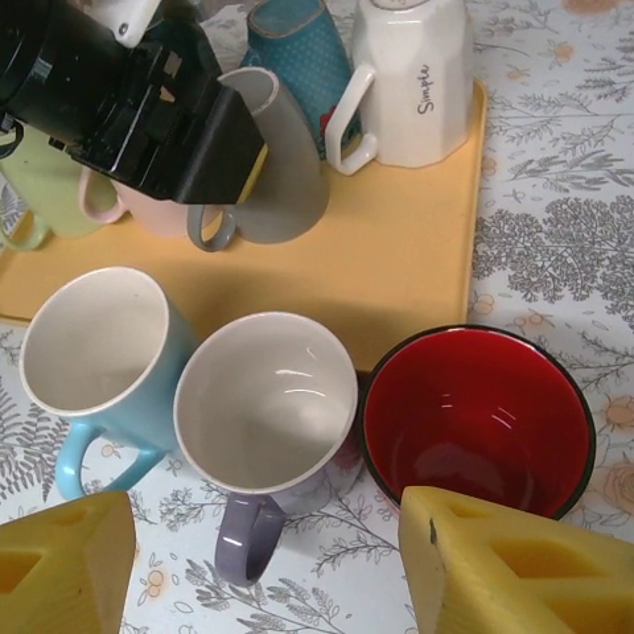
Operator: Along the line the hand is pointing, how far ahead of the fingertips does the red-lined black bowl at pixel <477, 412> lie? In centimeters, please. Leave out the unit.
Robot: 15.2
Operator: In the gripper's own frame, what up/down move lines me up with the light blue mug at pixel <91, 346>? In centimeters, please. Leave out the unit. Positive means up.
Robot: -7.0
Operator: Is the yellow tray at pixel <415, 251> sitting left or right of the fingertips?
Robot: right
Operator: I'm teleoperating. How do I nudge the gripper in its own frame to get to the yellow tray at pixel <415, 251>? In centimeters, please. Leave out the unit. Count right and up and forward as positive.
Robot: 10.6, -3.6, 26.4
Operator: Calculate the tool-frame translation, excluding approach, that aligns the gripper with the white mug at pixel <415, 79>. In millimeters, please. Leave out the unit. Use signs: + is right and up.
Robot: 99, 70
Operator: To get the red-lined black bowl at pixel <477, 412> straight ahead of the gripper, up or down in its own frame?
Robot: down
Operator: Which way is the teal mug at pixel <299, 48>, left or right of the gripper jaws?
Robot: right
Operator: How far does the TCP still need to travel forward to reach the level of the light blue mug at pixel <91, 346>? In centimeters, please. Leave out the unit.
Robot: 19.3
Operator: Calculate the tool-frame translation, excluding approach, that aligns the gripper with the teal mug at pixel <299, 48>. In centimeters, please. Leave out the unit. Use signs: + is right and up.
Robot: 2.7, 8.9
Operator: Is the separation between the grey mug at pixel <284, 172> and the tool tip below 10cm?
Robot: no
